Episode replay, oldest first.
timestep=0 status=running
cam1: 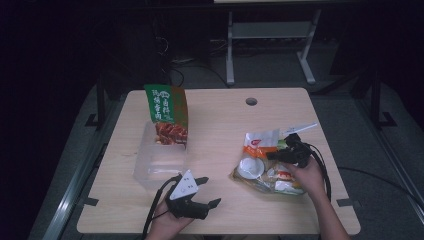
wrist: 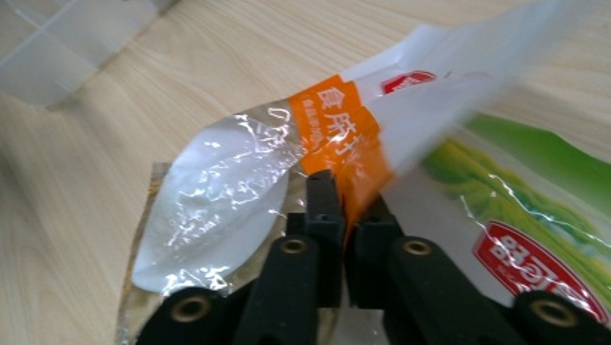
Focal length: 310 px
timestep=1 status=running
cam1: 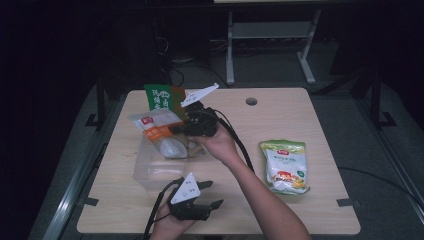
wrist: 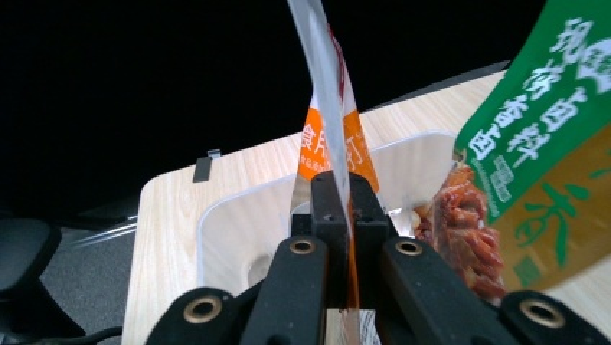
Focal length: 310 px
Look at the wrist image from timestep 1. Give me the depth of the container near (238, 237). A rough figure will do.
29 centimetres
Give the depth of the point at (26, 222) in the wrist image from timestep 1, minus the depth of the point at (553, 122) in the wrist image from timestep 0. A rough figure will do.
19 centimetres
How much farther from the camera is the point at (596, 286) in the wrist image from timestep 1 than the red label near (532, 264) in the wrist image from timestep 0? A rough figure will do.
16 centimetres
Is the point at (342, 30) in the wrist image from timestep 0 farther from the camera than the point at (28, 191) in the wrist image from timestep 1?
no
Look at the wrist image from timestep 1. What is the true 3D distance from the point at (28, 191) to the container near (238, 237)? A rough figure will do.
99 centimetres
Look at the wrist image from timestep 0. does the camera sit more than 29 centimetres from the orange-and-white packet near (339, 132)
no
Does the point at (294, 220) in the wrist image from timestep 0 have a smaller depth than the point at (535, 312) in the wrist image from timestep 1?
no
